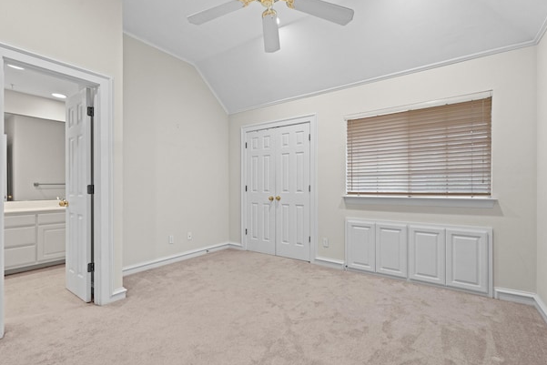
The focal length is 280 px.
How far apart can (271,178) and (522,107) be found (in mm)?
3093

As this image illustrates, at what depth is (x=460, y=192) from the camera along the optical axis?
2.99 metres

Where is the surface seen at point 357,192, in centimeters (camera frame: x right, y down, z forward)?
(110, 13, 372)

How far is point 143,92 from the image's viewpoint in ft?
12.4

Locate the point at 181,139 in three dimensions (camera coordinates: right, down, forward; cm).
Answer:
(-138, -64, 428)

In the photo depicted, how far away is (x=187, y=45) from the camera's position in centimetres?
388

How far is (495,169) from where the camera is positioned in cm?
279

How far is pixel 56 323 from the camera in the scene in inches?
91.0

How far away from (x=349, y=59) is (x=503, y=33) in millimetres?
1482

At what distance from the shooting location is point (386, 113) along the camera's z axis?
3.44 metres

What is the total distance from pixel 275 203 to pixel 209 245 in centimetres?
130

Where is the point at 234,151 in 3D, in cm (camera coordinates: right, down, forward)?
(-69, -55, 501)

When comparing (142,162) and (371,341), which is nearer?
(371,341)

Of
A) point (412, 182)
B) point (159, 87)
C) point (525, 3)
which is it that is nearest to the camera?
point (525, 3)

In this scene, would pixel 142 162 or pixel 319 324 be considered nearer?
pixel 319 324

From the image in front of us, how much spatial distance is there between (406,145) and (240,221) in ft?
9.43

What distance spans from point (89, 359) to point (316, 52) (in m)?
3.69

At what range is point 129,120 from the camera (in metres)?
3.62

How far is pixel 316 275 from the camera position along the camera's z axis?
3.54 metres

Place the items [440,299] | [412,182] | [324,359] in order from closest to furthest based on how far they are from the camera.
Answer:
[324,359]
[440,299]
[412,182]

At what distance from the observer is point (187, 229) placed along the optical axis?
4.35m

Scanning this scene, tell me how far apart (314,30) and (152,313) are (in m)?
3.40

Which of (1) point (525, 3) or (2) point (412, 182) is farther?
(2) point (412, 182)
